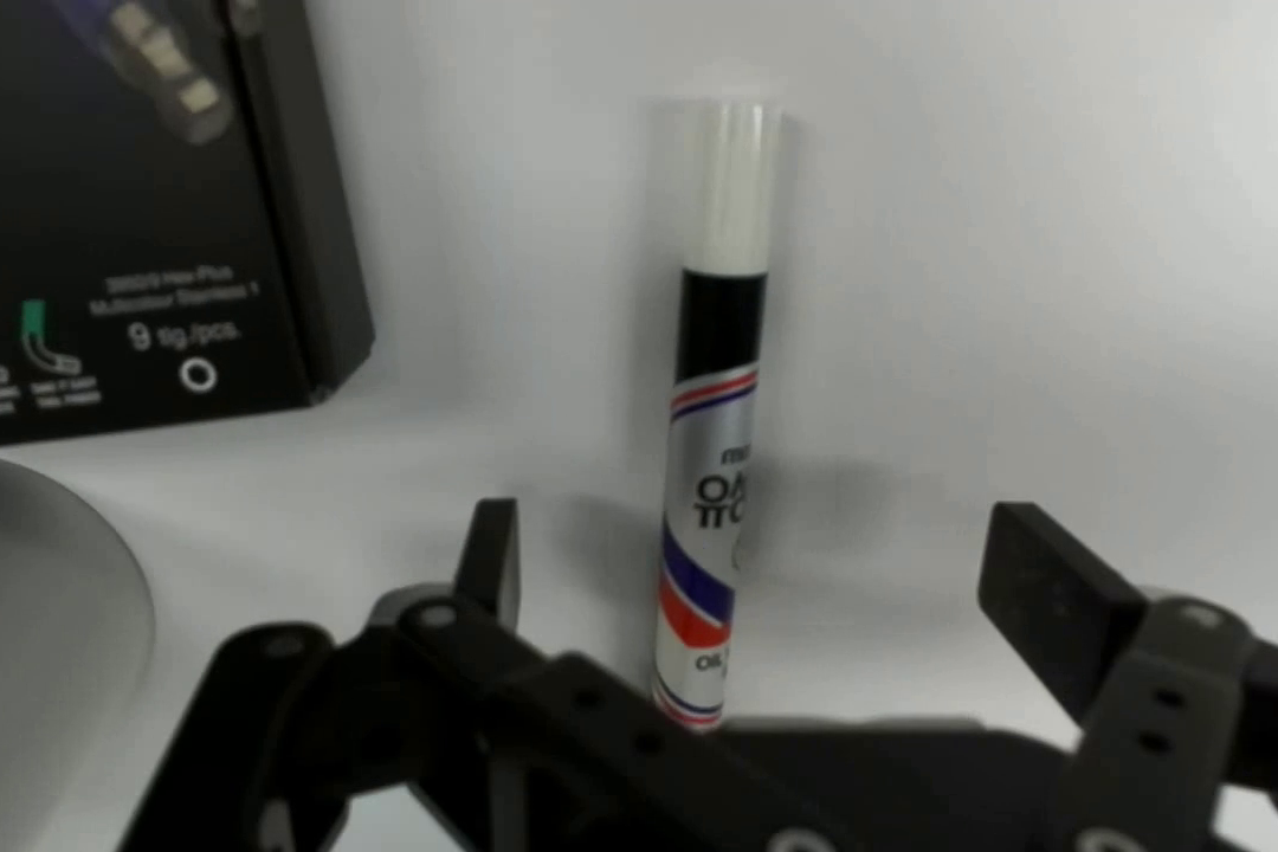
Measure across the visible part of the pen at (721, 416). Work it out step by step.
Real size ≈ 1.5 cm
Edges: (669, 413), (753, 419)
Apparent size = sqrt((753 - 669)^2 + (419 - 413)^2) = 84 px
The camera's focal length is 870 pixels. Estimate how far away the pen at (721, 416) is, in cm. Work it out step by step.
Depth = focal length * real size / apparent size = 870 * 1.5 / 84 = 15.5 cm
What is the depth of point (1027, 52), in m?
0.149
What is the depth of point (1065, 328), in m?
0.167
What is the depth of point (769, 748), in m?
0.092
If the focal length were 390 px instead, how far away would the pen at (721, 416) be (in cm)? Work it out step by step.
Depth = focal length * real size / apparent size = 390 * 1.5 / 84 = 7.0 cm
